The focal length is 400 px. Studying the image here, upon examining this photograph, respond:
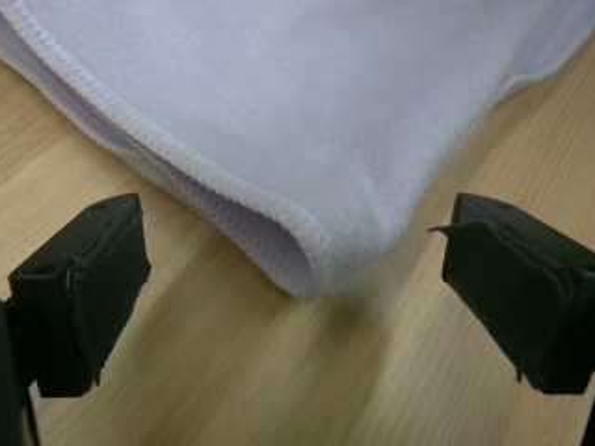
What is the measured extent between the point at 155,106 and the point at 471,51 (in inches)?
4.18

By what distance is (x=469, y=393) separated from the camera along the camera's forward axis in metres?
0.113

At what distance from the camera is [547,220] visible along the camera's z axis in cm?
14.9

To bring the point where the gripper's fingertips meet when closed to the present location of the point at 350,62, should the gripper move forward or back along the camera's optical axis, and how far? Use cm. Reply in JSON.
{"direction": "forward", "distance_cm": 2.8}

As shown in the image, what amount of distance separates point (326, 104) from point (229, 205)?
5.1 centimetres

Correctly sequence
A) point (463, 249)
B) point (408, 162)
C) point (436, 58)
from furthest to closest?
1. point (436, 58)
2. point (408, 162)
3. point (463, 249)

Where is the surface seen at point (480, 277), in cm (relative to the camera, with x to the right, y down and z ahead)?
(3.7, 1.1, 8.5)

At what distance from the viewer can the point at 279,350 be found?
10.7 centimetres

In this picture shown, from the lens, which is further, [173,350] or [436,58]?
[436,58]

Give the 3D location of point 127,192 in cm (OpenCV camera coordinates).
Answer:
(-5.0, -0.9, 11.4)

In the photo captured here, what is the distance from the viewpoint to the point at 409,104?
0.124 m

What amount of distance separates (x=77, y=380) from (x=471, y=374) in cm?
10.1

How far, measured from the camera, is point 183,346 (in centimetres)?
10.2

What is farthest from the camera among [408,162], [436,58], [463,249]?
[436,58]

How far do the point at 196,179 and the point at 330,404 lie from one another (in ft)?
0.216

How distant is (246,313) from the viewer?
109 mm

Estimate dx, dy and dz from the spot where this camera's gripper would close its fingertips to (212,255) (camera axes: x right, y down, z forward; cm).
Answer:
(-2.6, 0.3, 0.2)

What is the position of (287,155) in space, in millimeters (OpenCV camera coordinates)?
(-3, -19, 113)

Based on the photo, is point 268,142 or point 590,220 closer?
point 268,142

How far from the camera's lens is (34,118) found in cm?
12.3

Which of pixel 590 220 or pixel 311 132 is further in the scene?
pixel 590 220

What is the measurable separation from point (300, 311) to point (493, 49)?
0.109 metres

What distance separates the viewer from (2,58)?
0.121m

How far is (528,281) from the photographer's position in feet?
0.241

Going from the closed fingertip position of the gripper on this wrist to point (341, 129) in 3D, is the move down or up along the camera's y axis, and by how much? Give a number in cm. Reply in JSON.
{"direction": "up", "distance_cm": 3.4}

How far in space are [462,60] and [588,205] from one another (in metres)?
0.073

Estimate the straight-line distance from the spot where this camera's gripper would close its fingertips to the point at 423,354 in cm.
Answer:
4.5
